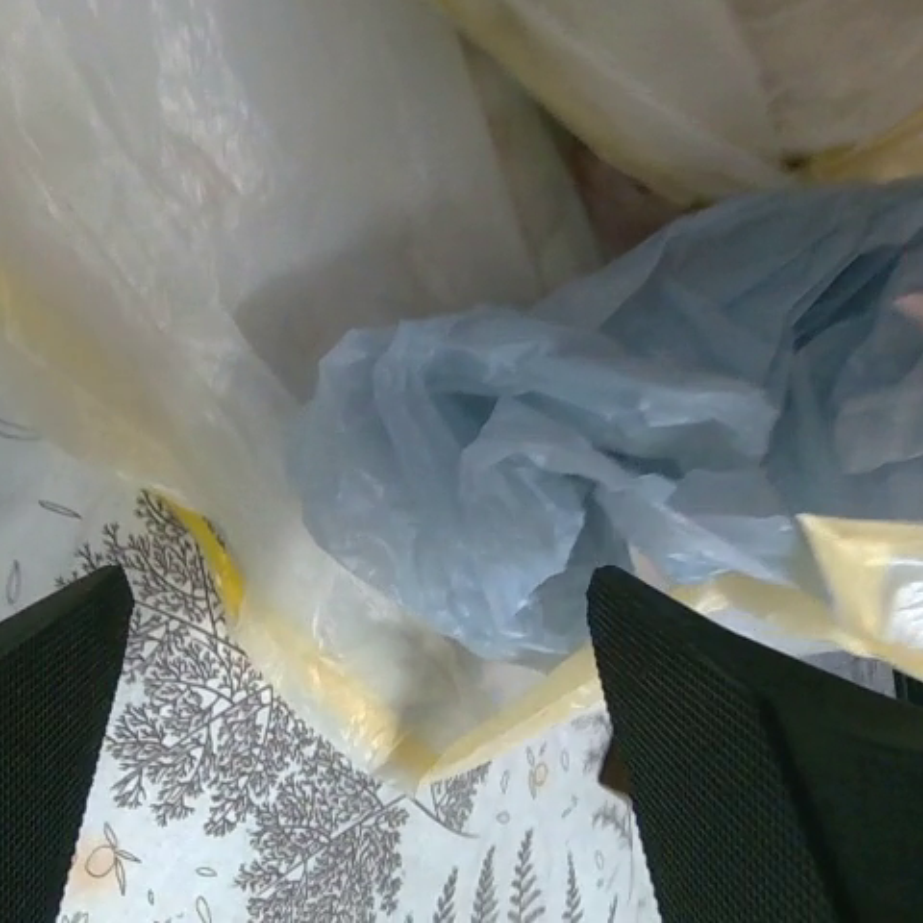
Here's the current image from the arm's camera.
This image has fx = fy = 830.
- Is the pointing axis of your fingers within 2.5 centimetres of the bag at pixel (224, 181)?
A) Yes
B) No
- B) No
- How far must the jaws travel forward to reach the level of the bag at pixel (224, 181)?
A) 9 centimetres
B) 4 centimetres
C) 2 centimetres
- A) 9 centimetres
